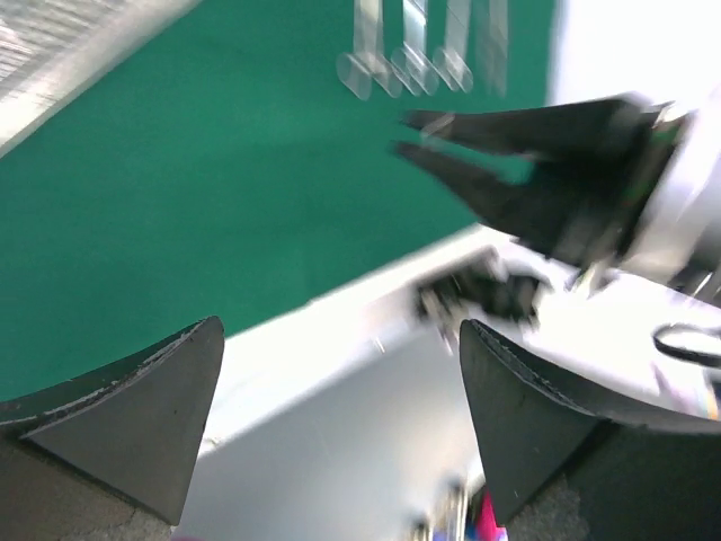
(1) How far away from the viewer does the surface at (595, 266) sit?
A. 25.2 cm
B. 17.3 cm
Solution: B
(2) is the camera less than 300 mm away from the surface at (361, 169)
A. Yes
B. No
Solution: B
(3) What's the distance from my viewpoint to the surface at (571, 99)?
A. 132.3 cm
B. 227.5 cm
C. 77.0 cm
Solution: C
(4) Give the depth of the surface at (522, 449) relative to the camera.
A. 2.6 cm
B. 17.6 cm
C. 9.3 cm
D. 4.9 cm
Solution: C
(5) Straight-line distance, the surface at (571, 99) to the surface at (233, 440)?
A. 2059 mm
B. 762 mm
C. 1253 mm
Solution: B
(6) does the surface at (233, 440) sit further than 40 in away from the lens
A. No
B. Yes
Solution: A
